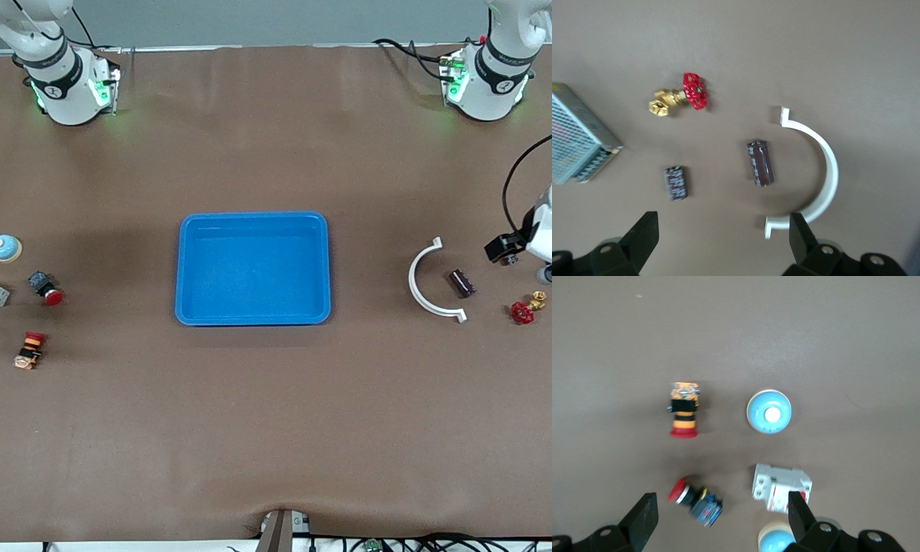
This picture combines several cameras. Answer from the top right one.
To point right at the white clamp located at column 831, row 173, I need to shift 14.5 centimetres right and 0.0 centimetres up.
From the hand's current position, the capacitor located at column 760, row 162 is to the right.
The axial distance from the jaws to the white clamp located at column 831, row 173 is 15.7 centimetres.
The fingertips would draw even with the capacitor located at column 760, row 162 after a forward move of 16.0 centimetres.
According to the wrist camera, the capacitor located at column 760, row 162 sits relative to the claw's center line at 1.7 centimetres up.
